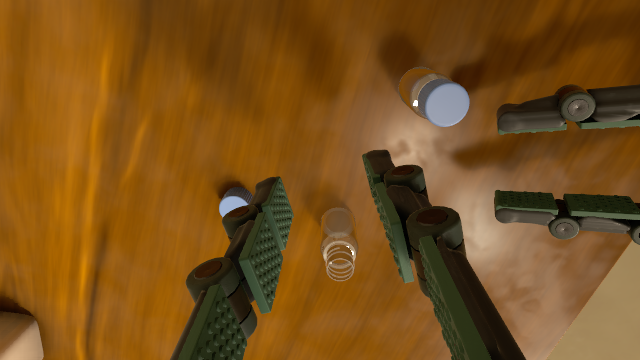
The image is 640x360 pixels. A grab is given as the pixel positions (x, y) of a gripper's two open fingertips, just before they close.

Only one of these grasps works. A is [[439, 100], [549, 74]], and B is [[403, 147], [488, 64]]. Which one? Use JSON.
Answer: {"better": "B", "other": "finger_hits_object"}

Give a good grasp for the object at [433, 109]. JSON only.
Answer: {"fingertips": [[410, 128], [455, 61]]}

